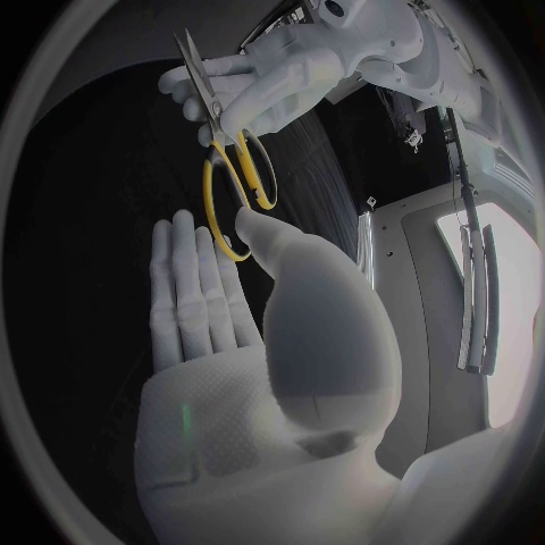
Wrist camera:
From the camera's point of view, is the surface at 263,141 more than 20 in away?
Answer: yes
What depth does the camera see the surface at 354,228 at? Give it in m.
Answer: about 2.149 m
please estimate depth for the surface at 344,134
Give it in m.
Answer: about 1.892 m
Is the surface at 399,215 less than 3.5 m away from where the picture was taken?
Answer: yes
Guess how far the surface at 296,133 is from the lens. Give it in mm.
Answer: about 1107 mm
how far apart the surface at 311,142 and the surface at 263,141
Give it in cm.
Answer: about 89.8 cm
